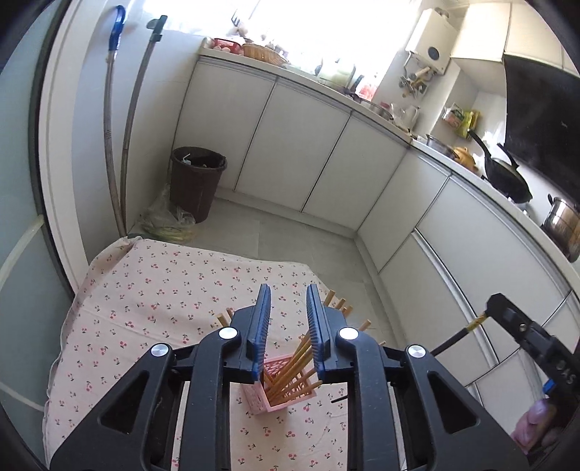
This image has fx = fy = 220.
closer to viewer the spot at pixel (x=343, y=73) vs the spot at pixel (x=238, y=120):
the spot at pixel (x=238, y=120)
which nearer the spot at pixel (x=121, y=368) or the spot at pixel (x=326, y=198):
the spot at pixel (x=121, y=368)
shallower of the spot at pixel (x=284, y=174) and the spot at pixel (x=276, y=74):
the spot at pixel (x=276, y=74)
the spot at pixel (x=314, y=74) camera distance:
125 centimeters
